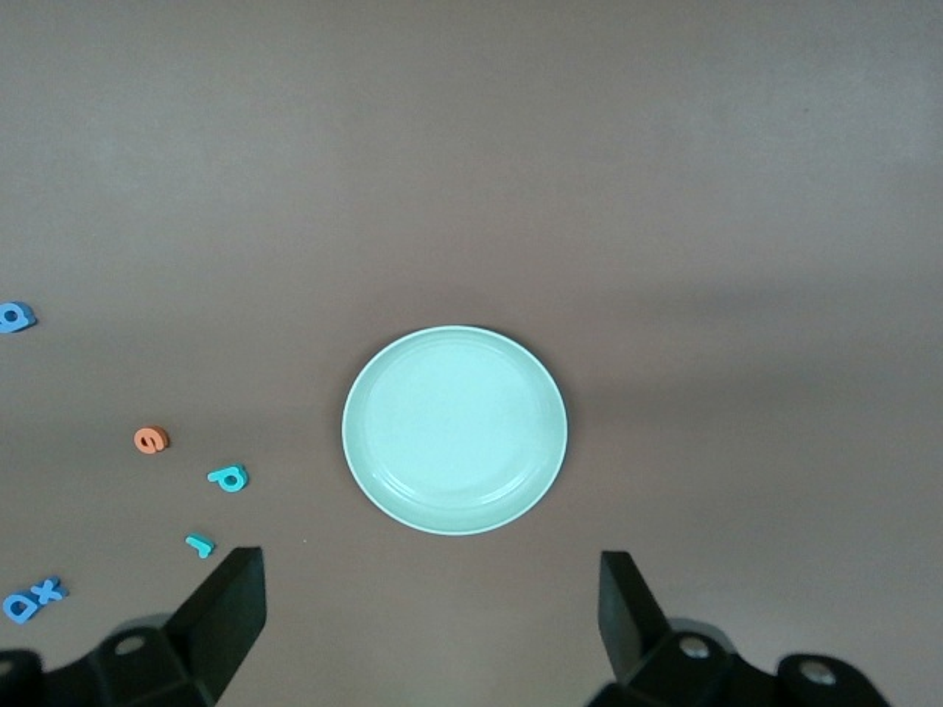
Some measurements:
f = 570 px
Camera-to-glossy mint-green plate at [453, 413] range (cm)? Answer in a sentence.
From the viewpoint of this photo, the glossy mint-green plate is 52.0 centimetres away.
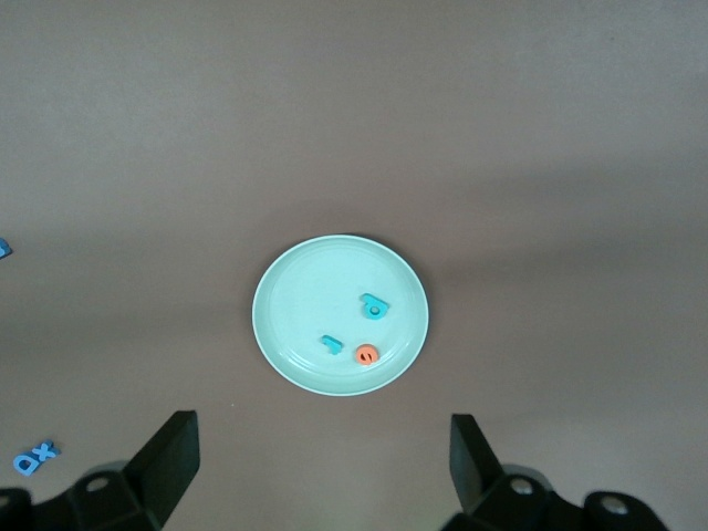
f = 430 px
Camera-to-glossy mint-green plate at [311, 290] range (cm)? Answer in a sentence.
From the viewpoint of this photo, the glossy mint-green plate is 49.3 centimetres away.
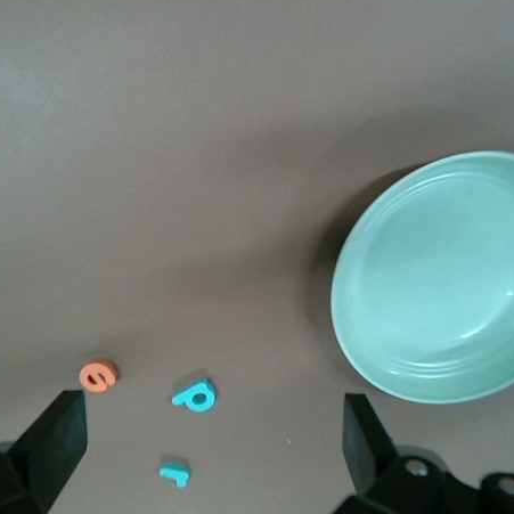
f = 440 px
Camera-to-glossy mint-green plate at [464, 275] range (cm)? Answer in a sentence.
From the viewpoint of this photo, the glossy mint-green plate is 34.2 centimetres away.
